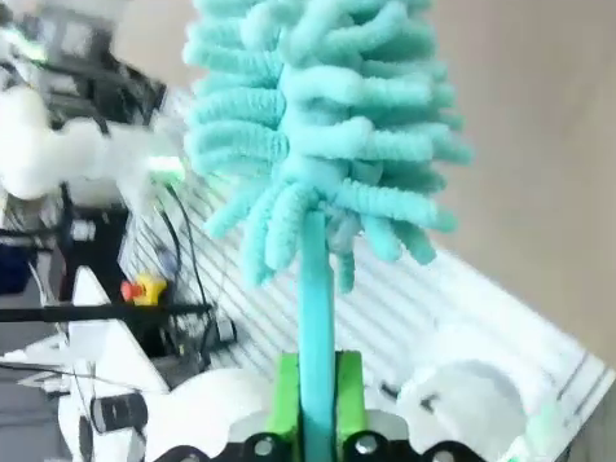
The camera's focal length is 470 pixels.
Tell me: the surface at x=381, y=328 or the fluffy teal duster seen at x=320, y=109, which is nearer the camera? fluffy teal duster seen at x=320, y=109
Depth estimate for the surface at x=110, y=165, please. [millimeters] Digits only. 878
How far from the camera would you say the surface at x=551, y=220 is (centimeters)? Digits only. 37.0
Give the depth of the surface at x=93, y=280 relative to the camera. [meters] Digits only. 1.082
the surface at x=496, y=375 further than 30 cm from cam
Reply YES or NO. YES
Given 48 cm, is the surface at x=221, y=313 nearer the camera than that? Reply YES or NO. NO
